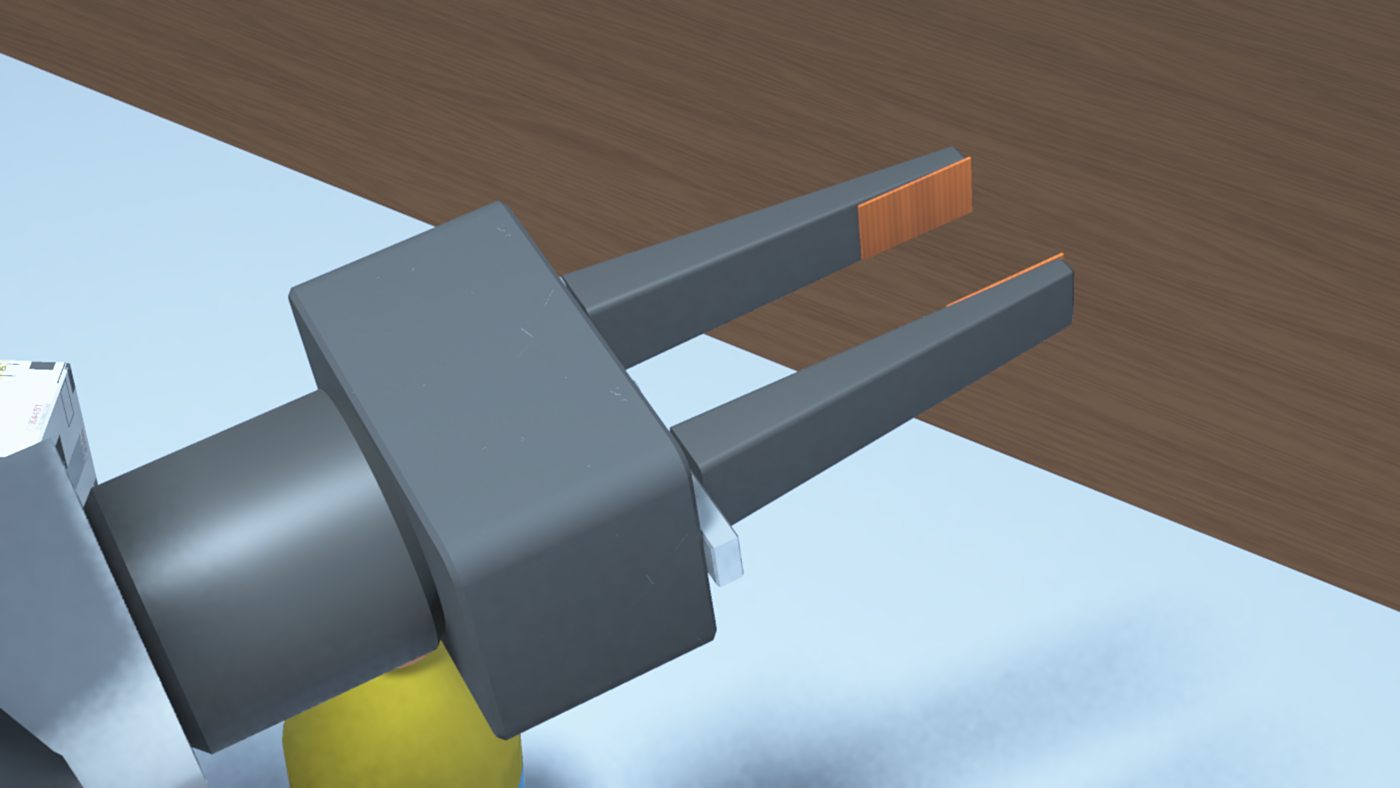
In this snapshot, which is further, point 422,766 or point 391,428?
point 422,766

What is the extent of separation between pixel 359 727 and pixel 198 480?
0.216m

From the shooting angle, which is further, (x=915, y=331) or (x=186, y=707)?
(x=915, y=331)

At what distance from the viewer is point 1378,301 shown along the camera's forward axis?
1975 mm

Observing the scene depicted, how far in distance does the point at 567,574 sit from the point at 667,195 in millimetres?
1659

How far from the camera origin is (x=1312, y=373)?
190.7 centimetres

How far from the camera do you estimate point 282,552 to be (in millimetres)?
433

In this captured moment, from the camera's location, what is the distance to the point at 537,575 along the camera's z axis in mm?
429

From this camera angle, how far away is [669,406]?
0.960 m

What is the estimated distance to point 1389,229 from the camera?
2049mm

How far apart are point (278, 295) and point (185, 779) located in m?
0.603

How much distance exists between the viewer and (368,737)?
0.642 metres

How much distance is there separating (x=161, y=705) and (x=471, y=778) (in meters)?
0.243

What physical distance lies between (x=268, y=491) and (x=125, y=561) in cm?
2.9

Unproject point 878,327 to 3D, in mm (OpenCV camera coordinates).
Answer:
(149, -55, 1946)

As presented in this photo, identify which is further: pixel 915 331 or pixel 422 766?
pixel 422 766

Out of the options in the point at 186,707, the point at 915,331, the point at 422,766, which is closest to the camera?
the point at 186,707

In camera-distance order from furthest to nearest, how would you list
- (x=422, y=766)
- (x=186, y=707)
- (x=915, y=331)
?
(x=422, y=766), (x=915, y=331), (x=186, y=707)

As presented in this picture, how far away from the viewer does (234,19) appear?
2285 millimetres

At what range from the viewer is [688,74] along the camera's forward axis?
221.9 centimetres

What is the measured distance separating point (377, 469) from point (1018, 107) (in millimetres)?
1800

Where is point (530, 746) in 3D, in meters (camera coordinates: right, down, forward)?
(-0.060, 0.125, 0.827)

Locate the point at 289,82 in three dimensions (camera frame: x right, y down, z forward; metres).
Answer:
(-0.387, -0.294, 2.205)
